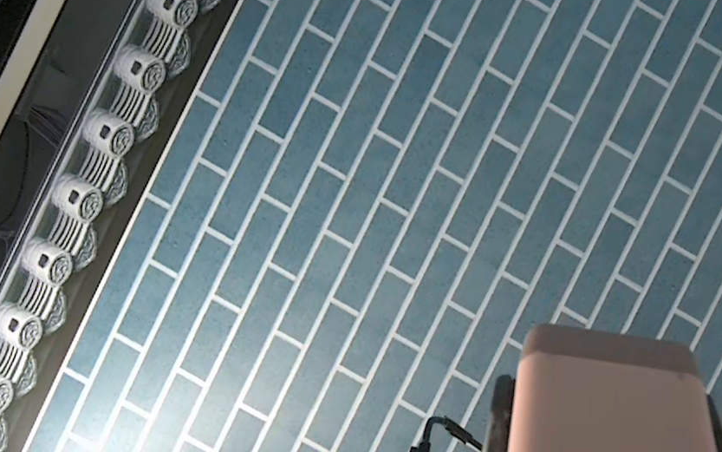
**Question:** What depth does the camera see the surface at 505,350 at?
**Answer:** The surface at 505,350 sits about 66.6 cm away.

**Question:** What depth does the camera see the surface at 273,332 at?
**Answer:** The surface at 273,332 sits about 75.2 cm away.

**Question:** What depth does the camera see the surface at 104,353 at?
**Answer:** The surface at 104,353 sits about 80.7 cm away.

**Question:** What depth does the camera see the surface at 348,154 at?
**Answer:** The surface at 348,154 sits about 75.6 cm away.

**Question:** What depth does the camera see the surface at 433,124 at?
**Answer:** The surface at 433,124 sits about 73.1 cm away.

